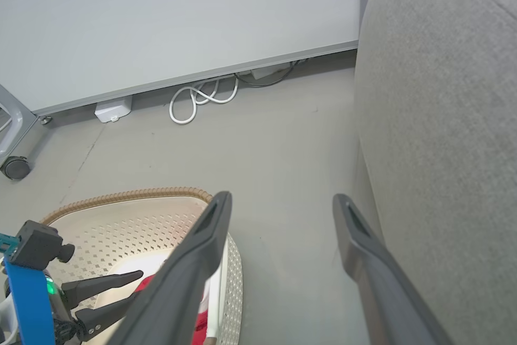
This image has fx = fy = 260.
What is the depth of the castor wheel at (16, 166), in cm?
66.6
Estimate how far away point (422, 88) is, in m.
0.167
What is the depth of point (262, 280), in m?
0.413
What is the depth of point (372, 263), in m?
0.075
